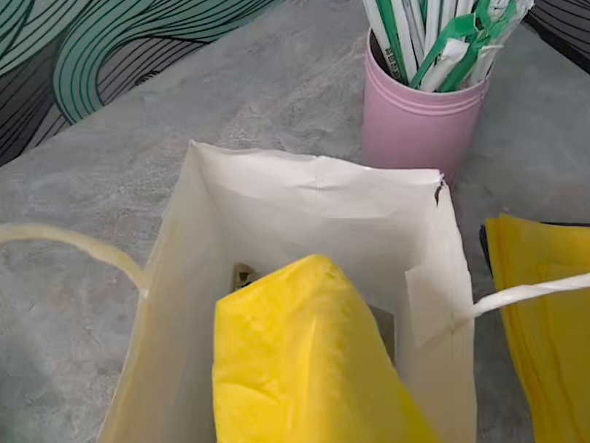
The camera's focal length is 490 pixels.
Which sits in front relative to the camera, point <70, 257> or point <211, 195>? Answer in JSON.
=> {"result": "point <211, 195>"}
Is point <216, 82> farther from the camera than point <183, 195>, or is it the other way around? Answer in JSON.
=> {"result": "point <216, 82>"}
Say the depth of point <149, 144>. [m] No need to be exact. Answer in JSON.
=> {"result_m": 0.57}
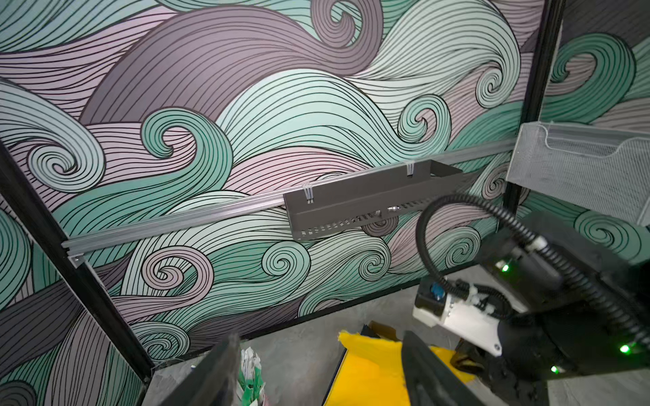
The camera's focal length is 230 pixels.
Which sits in front relative to the camera, point <87, 15> or point <254, 341>? Answer in JSON.
=> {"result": "point <87, 15>"}
Is point <120, 45> farther from the camera than point <112, 355>, or is it the other way around? Answer in JSON.
=> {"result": "point <112, 355>"}
Say the depth of point <589, 21>. [m] No need to be exact. Answer in JSON.
=> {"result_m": 0.51}
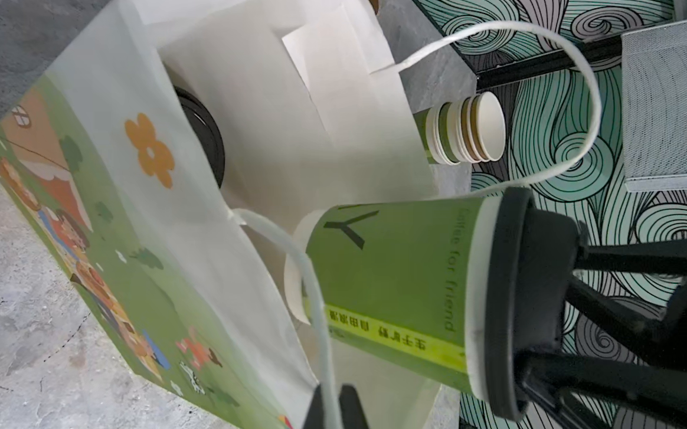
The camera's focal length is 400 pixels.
Which sits in front relative to the camera, point <554, 121> or point <149, 113>? Answer in JSON.
=> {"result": "point <149, 113>"}
Is point <536, 255> farther from the camera than point <612, 191>, or is it the other way around? Answer in JSON.
=> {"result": "point <612, 191>"}
Say the depth of point <77, 70>. [m] No need to be exact. Answer in JSON.
=> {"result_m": 0.13}
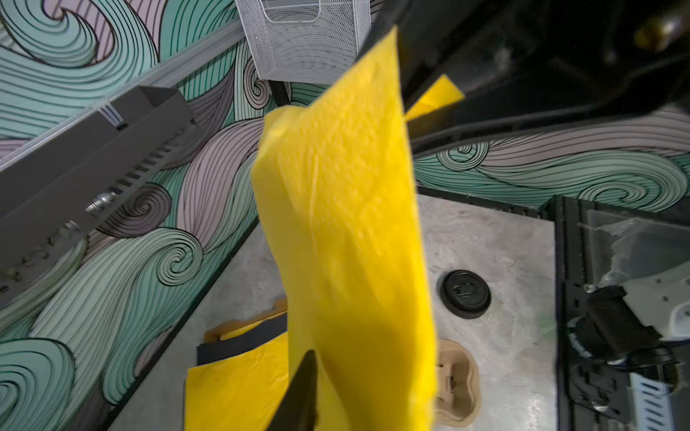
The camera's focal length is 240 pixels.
Which sits in front relative to the camera, point <204, 126> or point <82, 235>? Answer in JSON.
=> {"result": "point <82, 235>"}
Is point <96, 216> farther from the camera than point <106, 280>, or is it the other way around? Answer in JSON.
=> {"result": "point <106, 280>"}
Say the depth of point <310, 358>. [m] No need to be exact. Answer in JSON.
=> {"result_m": 0.08}
